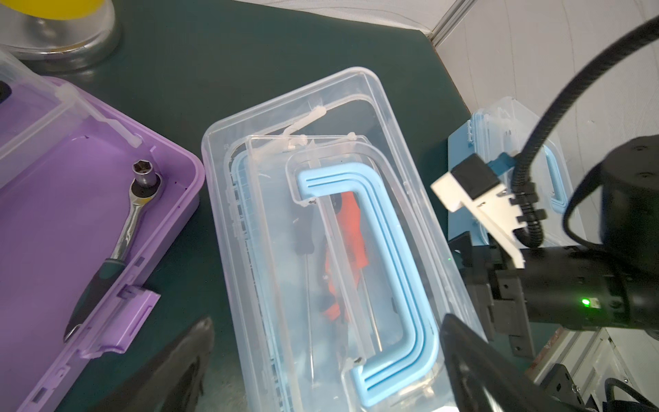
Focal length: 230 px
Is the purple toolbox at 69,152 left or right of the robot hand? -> Going by the photo, left.
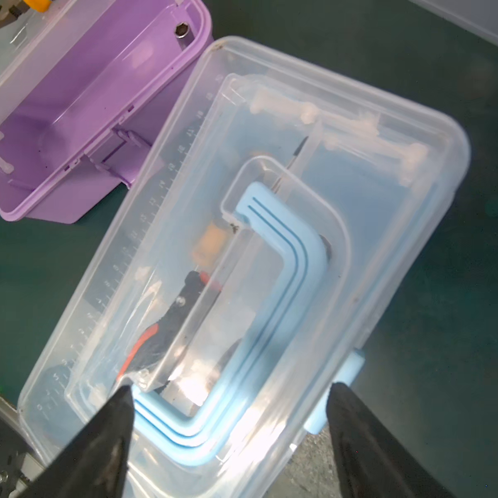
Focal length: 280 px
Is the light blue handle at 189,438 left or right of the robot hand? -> Going by the photo, left.
